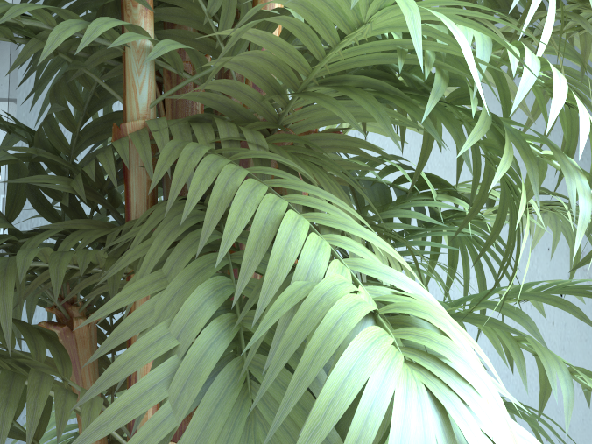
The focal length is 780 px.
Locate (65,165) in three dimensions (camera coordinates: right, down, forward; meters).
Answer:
(-0.17, -0.04, 0.60)

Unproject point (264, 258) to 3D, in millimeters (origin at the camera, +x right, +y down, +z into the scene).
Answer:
(-17, 20, 427)

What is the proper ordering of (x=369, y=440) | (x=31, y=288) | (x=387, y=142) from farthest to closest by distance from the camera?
(x=387, y=142)
(x=31, y=288)
(x=369, y=440)

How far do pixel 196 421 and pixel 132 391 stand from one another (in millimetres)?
33

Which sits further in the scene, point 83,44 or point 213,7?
point 213,7

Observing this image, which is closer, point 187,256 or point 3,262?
point 187,256

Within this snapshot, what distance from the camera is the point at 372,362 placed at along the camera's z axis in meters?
0.31

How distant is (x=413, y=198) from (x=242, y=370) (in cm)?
36

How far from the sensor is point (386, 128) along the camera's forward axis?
49 cm

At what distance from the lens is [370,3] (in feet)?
1.33

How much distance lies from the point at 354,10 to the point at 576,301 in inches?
60.3

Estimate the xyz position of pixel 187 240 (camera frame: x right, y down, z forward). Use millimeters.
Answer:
(-60, 10, 438)

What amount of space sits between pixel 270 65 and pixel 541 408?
1.32ft

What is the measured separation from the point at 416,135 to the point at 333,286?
142 centimetres

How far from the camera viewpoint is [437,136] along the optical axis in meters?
0.48

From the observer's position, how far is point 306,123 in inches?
22.9

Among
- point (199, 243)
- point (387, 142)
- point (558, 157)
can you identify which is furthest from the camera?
point (387, 142)

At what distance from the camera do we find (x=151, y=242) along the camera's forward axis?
457 mm

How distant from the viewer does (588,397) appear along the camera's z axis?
69cm

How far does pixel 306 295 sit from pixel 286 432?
2.4 inches

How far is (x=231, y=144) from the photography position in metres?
0.52

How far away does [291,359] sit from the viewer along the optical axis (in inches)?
14.7
